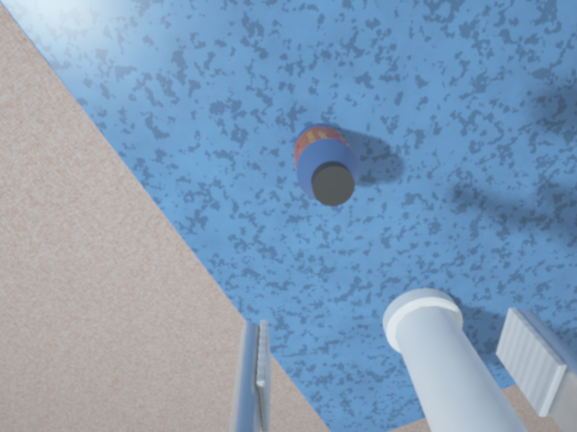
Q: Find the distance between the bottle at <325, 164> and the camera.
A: It's roughly 258 millimetres from the lens.
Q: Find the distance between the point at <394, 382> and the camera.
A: It's roughly 487 millimetres from the lens.
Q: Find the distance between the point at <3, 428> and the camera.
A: It's roughly 1409 millimetres from the lens.
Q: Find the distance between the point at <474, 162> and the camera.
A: It's roughly 360 millimetres from the lens.
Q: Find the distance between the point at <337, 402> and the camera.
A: It's roughly 501 millimetres from the lens.
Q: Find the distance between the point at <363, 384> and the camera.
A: It's roughly 487 millimetres from the lens.
